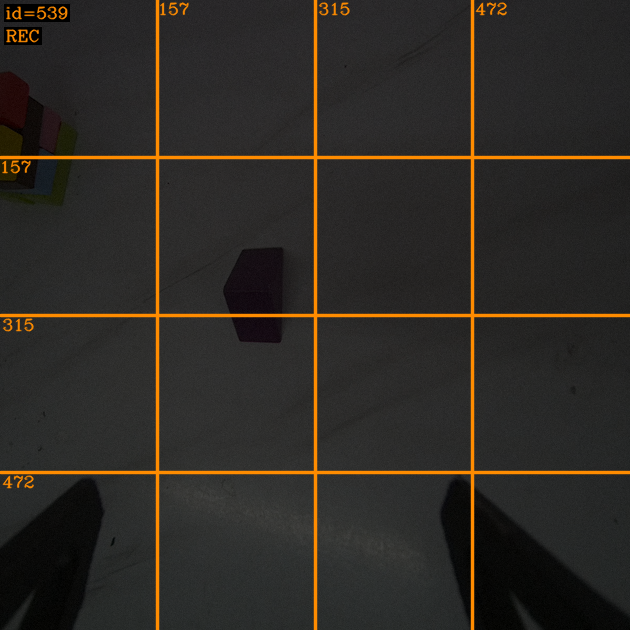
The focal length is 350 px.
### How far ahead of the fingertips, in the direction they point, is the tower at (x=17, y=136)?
Approx. 20.3 centimetres

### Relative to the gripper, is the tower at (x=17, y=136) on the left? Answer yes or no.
Yes

